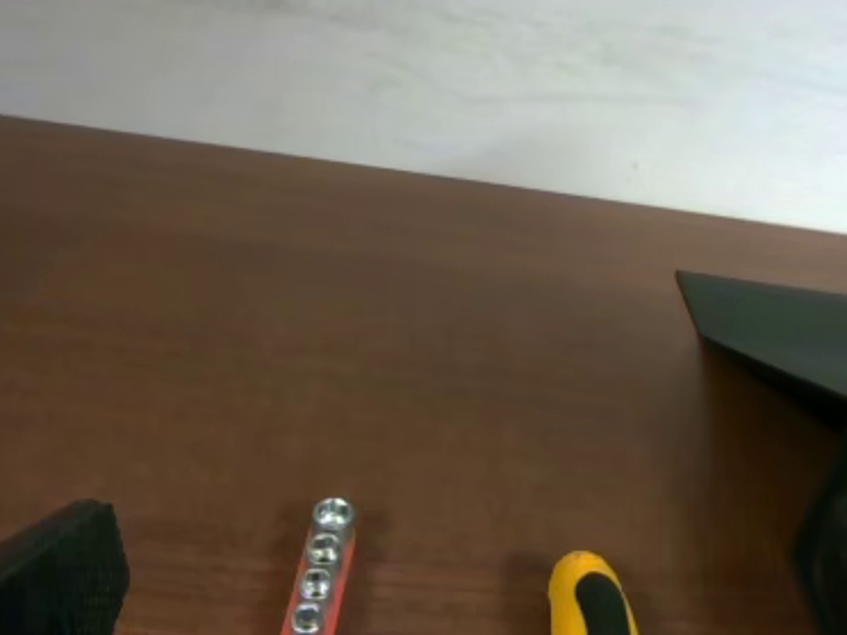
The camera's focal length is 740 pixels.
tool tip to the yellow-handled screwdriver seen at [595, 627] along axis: 10 centimeters
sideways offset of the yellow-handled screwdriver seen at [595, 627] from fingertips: 4 centimeters to the right
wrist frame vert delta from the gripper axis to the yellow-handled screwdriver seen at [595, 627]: 14 centimeters down
